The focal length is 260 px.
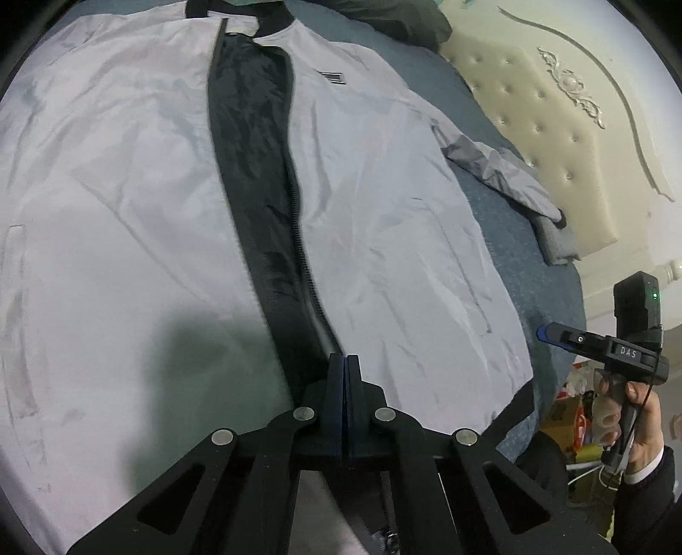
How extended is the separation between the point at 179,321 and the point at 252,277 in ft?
0.141

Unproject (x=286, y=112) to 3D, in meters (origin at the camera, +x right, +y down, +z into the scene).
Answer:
(-0.044, -0.145, 0.173)

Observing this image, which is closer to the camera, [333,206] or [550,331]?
[333,206]

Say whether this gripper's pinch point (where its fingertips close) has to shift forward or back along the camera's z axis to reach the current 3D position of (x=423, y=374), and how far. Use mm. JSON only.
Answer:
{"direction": "forward", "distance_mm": 30}

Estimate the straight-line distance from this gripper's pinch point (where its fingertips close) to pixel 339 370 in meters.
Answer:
0.027

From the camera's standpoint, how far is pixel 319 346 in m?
0.134

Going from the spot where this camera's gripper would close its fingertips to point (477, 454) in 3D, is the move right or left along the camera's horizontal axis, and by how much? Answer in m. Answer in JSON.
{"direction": "right", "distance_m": 0.038}

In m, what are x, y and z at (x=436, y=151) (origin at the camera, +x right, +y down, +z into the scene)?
(0.116, -0.170, 0.270)

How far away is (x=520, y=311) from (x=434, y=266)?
0.640ft

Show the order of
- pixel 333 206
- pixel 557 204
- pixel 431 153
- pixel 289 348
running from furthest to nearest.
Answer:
pixel 557 204 > pixel 431 153 > pixel 333 206 > pixel 289 348

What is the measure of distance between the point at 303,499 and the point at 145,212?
0.539 ft

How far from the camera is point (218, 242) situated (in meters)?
0.119

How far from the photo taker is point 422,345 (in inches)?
6.61

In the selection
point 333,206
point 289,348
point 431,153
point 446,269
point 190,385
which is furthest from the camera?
point 431,153

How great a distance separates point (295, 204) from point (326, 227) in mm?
24

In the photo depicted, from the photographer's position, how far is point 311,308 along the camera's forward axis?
13.8 centimetres

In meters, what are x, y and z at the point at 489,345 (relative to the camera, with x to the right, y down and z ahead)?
(0.132, 0.047, 0.202)

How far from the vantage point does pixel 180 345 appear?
3.83 inches

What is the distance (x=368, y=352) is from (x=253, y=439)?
0.090 metres

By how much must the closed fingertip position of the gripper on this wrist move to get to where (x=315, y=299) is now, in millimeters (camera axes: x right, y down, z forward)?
(-14, -31, 10)

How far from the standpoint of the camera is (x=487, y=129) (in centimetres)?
57.4

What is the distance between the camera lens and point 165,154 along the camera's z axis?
0.112 m

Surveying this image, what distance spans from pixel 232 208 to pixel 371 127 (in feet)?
0.571

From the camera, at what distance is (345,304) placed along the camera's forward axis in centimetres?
15.0

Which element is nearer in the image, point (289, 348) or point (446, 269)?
point (289, 348)

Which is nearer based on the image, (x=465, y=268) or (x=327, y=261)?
(x=327, y=261)

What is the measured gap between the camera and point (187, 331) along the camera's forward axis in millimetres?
101
